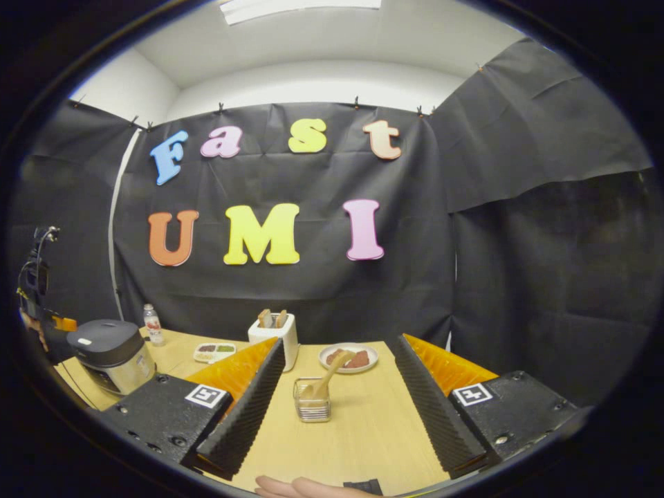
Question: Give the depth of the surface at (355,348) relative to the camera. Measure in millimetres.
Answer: 753 mm

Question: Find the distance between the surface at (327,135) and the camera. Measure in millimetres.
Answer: 1054 mm

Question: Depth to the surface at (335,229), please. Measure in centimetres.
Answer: 101.2 cm

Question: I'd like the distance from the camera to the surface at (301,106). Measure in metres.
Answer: 1.042 m

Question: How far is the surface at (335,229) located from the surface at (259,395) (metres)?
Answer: 0.948 m

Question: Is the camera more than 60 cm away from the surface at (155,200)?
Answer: yes

